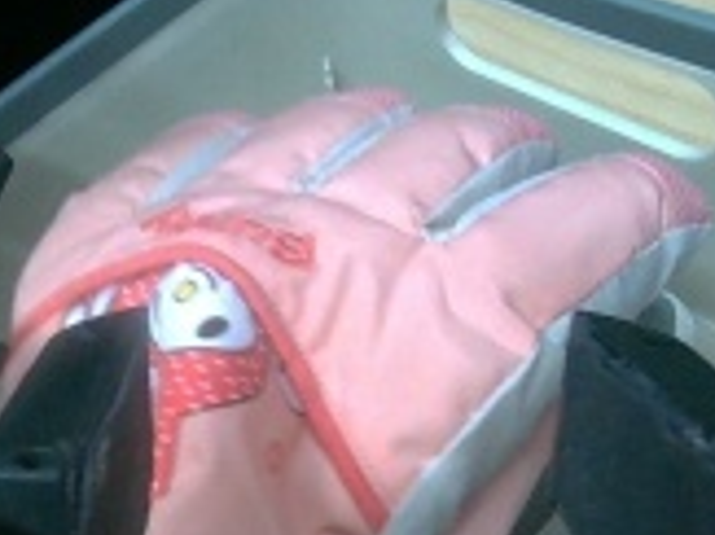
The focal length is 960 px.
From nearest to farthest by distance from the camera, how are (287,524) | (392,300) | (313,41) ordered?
(287,524), (392,300), (313,41)

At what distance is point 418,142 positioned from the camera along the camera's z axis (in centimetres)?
17.2

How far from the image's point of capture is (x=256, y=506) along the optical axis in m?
0.10

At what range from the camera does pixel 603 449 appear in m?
0.09

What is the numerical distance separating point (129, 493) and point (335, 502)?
39mm

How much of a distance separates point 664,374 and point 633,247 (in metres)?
0.07

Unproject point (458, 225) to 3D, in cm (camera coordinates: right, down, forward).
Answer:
(1.5, -0.6, 14.9)

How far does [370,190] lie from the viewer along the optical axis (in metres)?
0.16

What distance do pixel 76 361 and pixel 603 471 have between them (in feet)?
0.15

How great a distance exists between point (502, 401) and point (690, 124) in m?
0.13

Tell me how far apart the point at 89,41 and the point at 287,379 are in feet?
0.54

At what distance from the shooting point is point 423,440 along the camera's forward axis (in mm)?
117

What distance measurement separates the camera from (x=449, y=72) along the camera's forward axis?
276 mm

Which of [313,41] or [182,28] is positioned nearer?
[182,28]

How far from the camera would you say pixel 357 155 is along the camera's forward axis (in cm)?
17.1

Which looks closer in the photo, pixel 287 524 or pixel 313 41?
pixel 287 524

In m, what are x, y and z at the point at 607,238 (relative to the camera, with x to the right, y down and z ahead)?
(0.038, -0.004, 0.150)

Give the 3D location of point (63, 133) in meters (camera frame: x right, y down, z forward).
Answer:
(-0.080, -0.036, 0.255)

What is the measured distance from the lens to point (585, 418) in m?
0.09

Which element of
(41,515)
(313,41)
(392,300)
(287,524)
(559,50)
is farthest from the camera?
(313,41)

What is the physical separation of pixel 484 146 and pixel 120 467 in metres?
0.11

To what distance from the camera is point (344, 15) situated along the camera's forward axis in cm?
28.7

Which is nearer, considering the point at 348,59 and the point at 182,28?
the point at 182,28
